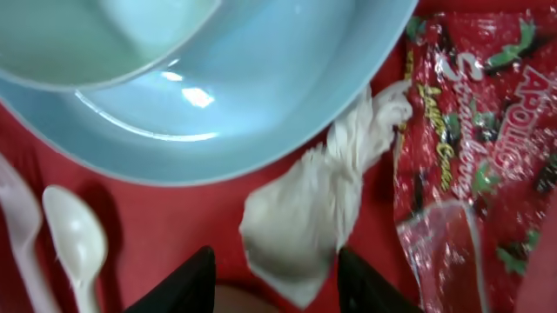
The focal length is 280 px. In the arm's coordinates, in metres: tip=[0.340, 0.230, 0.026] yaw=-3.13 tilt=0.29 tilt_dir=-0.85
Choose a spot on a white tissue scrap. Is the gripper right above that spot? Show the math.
White tissue scrap: at (302, 209)
Where the gripper would land: (279, 248)
Error right in the image: about 0.008 m
Error up in the image: about 0.015 m
Image right, in the arm's axes = (cos(yaw), sin(yaw)) = (cos(-3.13), sin(-3.13)) = (-1.000, -0.012)
Image up, in the arm's axes = (-sin(yaw), cos(yaw)) = (0.012, -1.000)
Move = error right * image right + error up * image up = 0.008 * (-1.000, -0.012) + 0.015 * (0.012, -1.000) = (-0.008, -0.015) m
Target = tip + move = (0.340, 0.230) + (-0.008, -0.015) = (0.332, 0.215) m
Distance to move = sqrt((-0.008)^2 + (-0.015)^2) = 0.017 m
Lined up (within 0.02 m)? 0.017 < 0.02, so yes
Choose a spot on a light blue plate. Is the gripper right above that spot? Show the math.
Light blue plate: at (197, 123)
Where the gripper would land: (279, 248)
Error right in the image: about -0.041 m
Error up in the image: about 0.042 m
Image right, in the arm's axes = (cos(yaw), sin(yaw)) = (cos(-3.13), sin(-3.13)) = (-1.000, -0.012)
Image up, in the arm's axes = (-sin(yaw), cos(yaw)) = (0.012, -1.000)
Move = error right * image right + error up * image up = -0.041 * (-1.000, -0.012) + 0.042 * (0.012, -1.000) = (0.042, -0.042) m
Target = tip + move = (0.340, 0.230) + (0.042, -0.042) = (0.382, 0.188) m
Distance to move = sqrt(0.042^2 + (-0.042)^2) = 0.059 m
Lined up (within 0.02 m)? 0.059 >= 0.02, so no
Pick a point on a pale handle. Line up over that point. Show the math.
Pale handle: at (41, 296)
Where the gripper would land: (279, 248)
Error right in the image: about -0.144 m
Error up in the image: about -0.060 m
Image right, in the arm's axes = (cos(yaw), sin(yaw)) = (cos(-3.13), sin(-3.13)) = (-1.000, -0.012)
Image up, in the arm's axes = (-sin(yaw), cos(yaw)) = (0.012, -1.000)
Move = error right * image right + error up * image up = -0.144 * (-1.000, -0.012) + (-0.060) * (0.012, -1.000) = (0.143, 0.062) m
Target = tip + move = (0.340, 0.230) + (0.143, 0.062) = (0.483, 0.292) m
Distance to move = sqrt(0.143^2 + 0.062^2) = 0.156 m
Lined up to begin with (within 0.02 m)? 0.156 >= 0.02, so no
